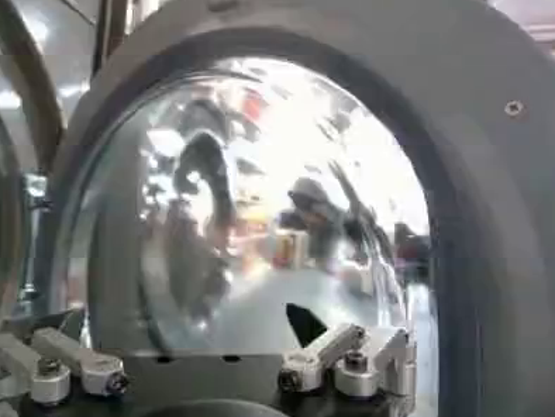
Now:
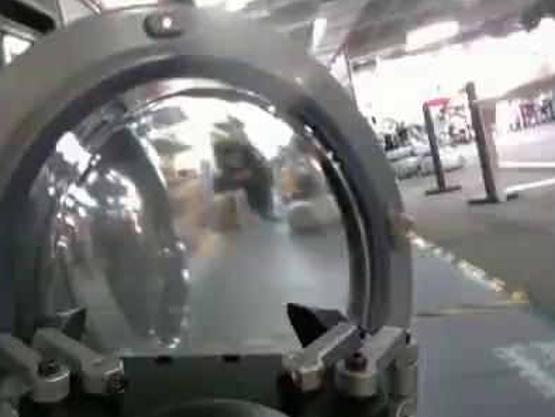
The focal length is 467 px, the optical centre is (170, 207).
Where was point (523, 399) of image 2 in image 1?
out of view
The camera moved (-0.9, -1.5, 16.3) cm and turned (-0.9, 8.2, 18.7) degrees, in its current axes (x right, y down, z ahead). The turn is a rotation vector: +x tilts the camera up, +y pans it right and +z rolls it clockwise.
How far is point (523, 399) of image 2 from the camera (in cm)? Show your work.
Same point in image 1: out of view, so can't triangulate
Estimated depth ≈ 103.1 cm
